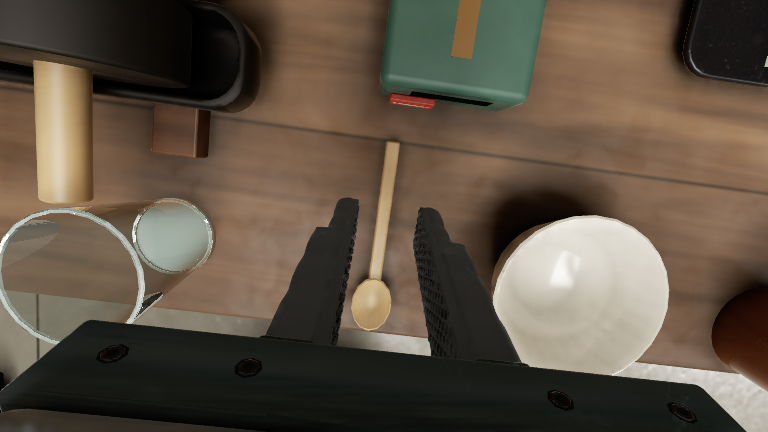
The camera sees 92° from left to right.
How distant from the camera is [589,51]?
26.5cm

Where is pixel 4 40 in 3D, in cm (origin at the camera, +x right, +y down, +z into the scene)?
(-13.6, -6.3, 13.4)

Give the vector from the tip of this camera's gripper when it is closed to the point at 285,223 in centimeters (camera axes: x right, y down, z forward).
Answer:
(-7.5, 0.2, 7.1)

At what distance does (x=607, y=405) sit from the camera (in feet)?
0.233

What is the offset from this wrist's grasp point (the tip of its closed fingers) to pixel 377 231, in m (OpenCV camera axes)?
(-0.006, 0.007, 0.067)

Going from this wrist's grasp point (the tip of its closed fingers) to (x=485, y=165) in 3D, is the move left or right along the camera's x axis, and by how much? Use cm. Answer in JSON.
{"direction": "right", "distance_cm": 7.3}

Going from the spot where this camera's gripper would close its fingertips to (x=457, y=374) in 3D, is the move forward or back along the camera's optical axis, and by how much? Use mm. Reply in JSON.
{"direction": "back", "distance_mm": 135}

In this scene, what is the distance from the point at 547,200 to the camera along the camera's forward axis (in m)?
0.282

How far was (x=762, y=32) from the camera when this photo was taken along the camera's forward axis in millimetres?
249

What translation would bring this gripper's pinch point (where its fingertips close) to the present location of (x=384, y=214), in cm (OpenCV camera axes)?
(-0.1, -0.5, 6.5)

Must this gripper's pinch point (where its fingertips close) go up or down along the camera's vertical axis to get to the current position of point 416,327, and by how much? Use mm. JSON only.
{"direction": "down", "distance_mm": 84}

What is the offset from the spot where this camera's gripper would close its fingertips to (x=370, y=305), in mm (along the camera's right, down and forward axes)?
(-12, 65, 81)

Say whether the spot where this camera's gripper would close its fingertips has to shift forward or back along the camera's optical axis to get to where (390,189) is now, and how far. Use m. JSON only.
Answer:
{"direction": "forward", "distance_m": 0.062}

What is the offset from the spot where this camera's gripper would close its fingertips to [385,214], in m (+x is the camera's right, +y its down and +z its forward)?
(0.000, -0.005, 0.065)

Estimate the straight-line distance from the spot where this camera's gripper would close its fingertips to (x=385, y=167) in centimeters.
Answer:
7.1

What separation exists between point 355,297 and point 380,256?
1.44 inches

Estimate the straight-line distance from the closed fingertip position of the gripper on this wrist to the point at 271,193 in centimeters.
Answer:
11.0

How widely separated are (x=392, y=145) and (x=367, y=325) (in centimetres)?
13.6

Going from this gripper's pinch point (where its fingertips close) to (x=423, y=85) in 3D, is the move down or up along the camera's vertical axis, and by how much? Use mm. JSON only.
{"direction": "up", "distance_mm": 80}
